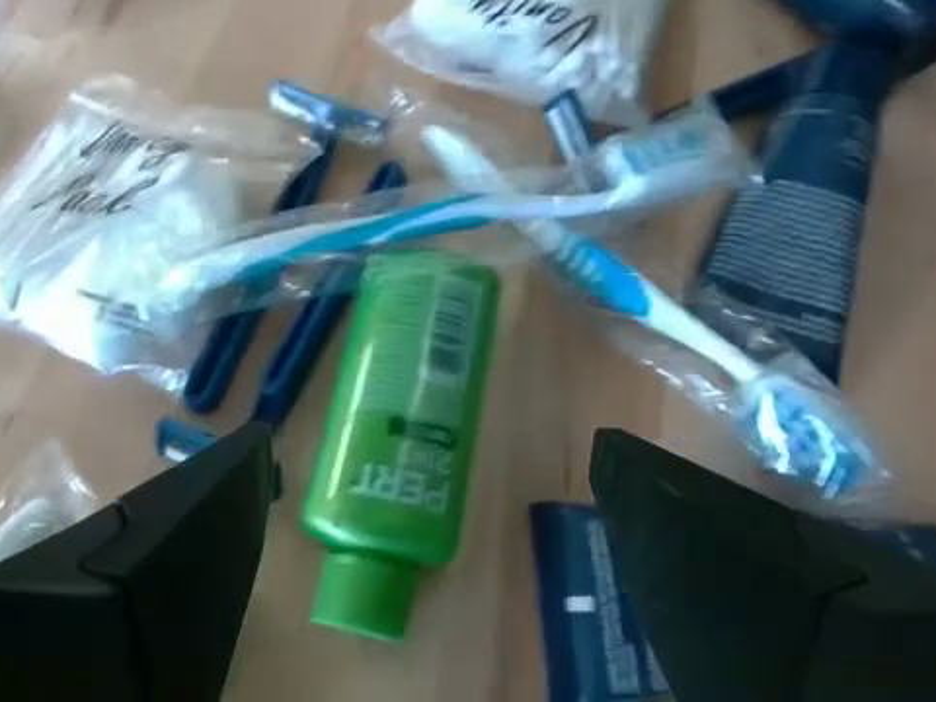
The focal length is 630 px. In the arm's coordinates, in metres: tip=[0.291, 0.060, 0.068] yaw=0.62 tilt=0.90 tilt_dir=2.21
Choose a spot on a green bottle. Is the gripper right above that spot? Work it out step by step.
Green bottle: at (402, 439)
Going straight down, the gripper lands at: (425, 531)
Error right in the image ≈ -0.004 m
Error up in the image ≈ 0.020 m
Image right, in the arm's axes = (cos(yaw), sin(yaw)) = (cos(0.62), sin(0.62)) = (0.814, 0.581)
Image up, in the arm's axes = (-sin(yaw), cos(yaw)) = (-0.581, 0.814)
Move = error right × image right + error up × image up = -0.004 × (0.814, 0.581) + 0.020 × (-0.581, 0.814) = (-0.015, 0.014) m
Goal = tip + move = (0.291, 0.060) + (-0.015, 0.014) = (0.276, 0.074) m
Length of the move = √((-0.015)² + 0.014²) = 0.021 m
Lined up (within 0.02 m)? 0.021 ≥ 0.02, so no
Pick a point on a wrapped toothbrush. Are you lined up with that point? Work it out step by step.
Wrapped toothbrush: at (605, 273)
Going straight down, the gripper lands at: (425, 531)
Error right in the image ≈ 0.056 m
Error up in the image ≈ 0.075 m
Image right, in the arm's axes = (cos(yaw), sin(yaw)) = (cos(0.62), sin(0.62)) = (0.814, 0.581)
Image up, in the arm's axes = (-sin(yaw), cos(yaw)) = (-0.581, 0.814)
Move = error right × image right + error up × image up = 0.056 × (0.814, 0.581) + 0.075 × (-0.581, 0.814) = (0.002, 0.094) m
Goal = tip + move = (0.291, 0.060) + (0.002, 0.094) = (0.293, 0.154) m
Length of the move = √(0.002² + 0.094²) = 0.094 m
Lined up (within 0.02 m)? 0.094 ≥ 0.02, so no
